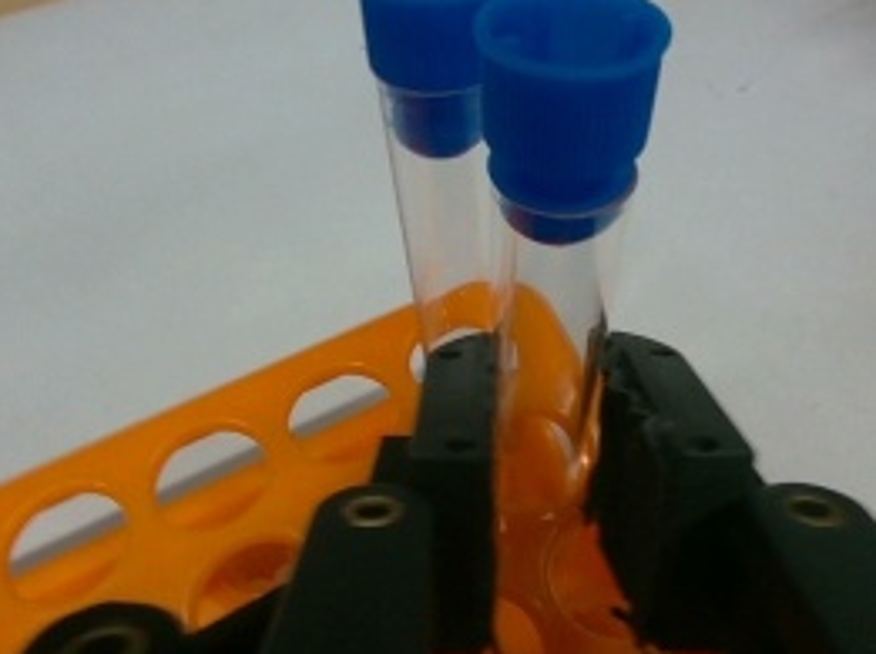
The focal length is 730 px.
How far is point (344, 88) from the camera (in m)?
0.257
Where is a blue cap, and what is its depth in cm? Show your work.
Pixel: (572, 35)
Opposite edges: (484, 98), (652, 98)
Span in pixels = 652 - 484 = 168 px
True span ≈ 1.2 cm
Distance from the camera = focal length * true span / span in pixels = 730 * 1.2 / 168 = 5.2 cm
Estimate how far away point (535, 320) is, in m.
0.073
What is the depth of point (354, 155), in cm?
23.5
